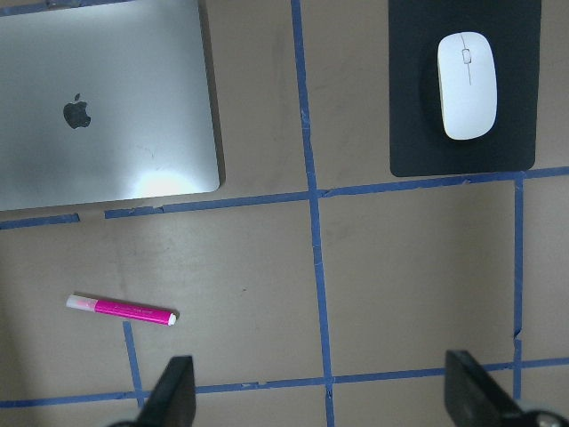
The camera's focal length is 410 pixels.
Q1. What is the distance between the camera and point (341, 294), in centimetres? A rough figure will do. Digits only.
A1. 51

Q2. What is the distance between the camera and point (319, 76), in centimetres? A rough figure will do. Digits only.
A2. 46

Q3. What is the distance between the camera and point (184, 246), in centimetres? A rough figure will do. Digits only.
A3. 50

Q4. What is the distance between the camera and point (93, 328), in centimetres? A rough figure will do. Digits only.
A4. 52

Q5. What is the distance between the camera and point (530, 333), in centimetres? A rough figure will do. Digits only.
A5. 51

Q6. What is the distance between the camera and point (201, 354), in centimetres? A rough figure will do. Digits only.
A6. 52

